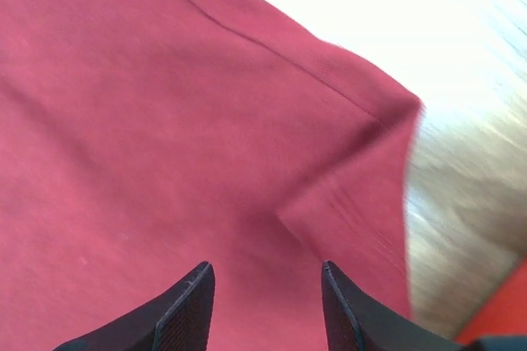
Is the maroon t-shirt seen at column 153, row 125 rightward of where the gripper currently is? Answer: No.
What distance is the maroon t-shirt from the camera at? Measure in millimetres. No need to be exact. Answer: The depth is 156 mm.
